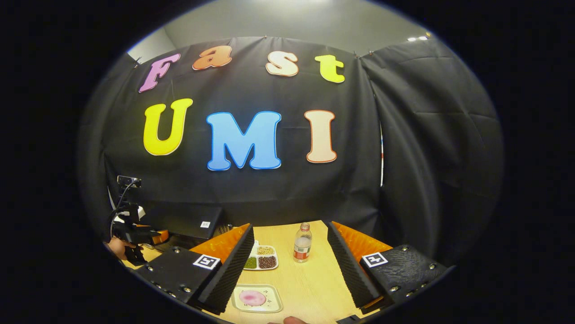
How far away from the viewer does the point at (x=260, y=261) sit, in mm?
Estimated at 418 mm.

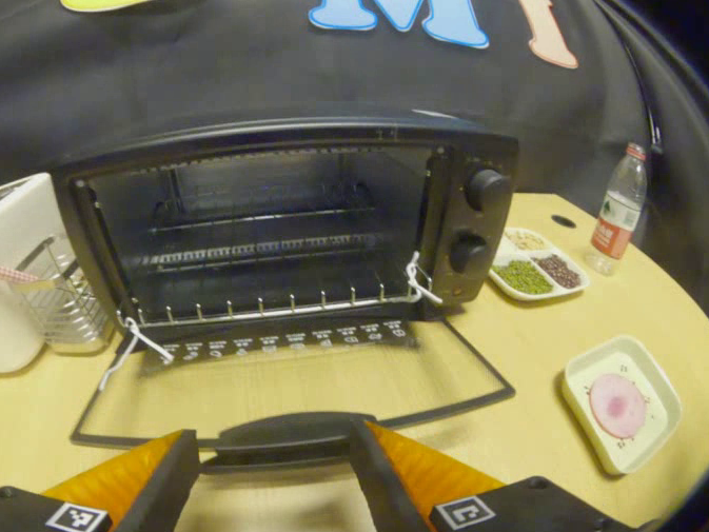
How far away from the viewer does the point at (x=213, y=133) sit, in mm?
Estimated at 170 mm.

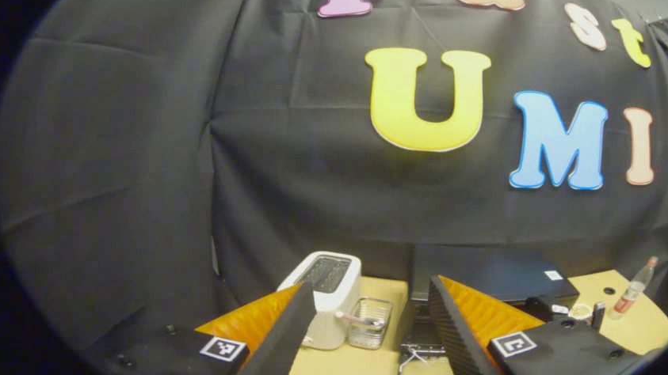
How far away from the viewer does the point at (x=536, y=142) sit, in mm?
Estimated at 526 mm.

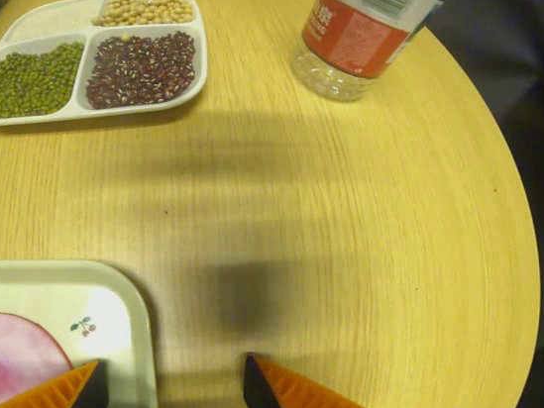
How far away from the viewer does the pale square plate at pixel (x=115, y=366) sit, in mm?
Estimated at 118 mm.

